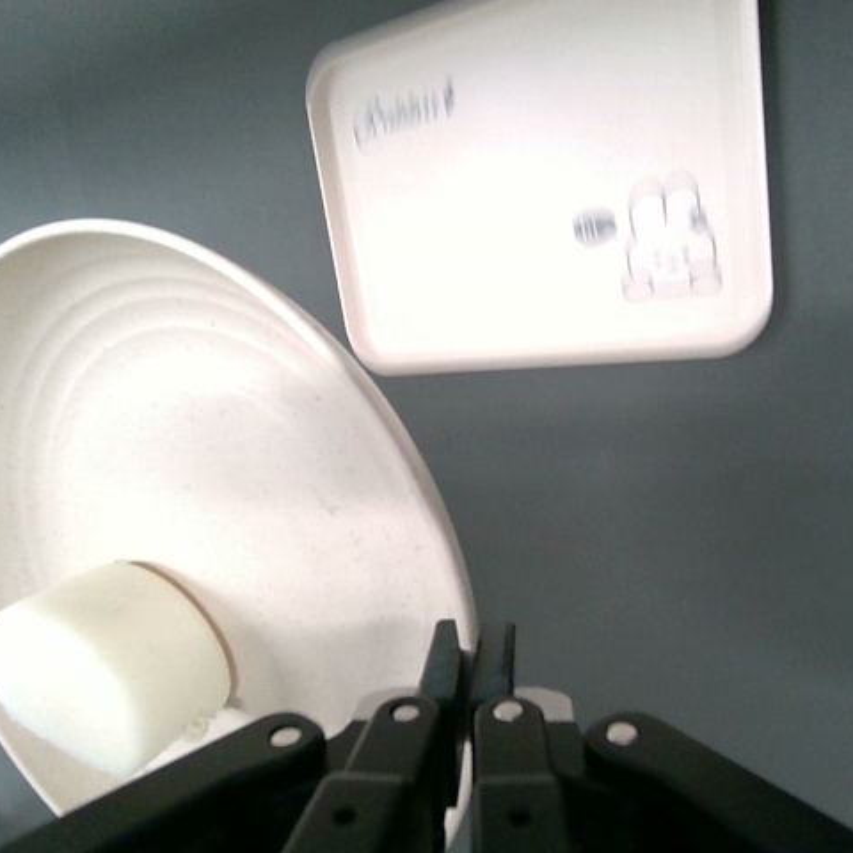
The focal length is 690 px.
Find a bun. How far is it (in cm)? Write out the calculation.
Location: (107, 661)
Endpoints: (50, 586), (164, 747)
Apparent size = sqrt((164 - 50)**2 + (747 - 586)**2) = 197 px
Physical size ~ 5.3 cm
Distance = focal length * physical size / apparent size = 690 * 5.3 / 197 = 18.6 cm
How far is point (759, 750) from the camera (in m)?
0.46
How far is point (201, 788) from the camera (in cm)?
9.8
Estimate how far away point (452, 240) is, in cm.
46.2
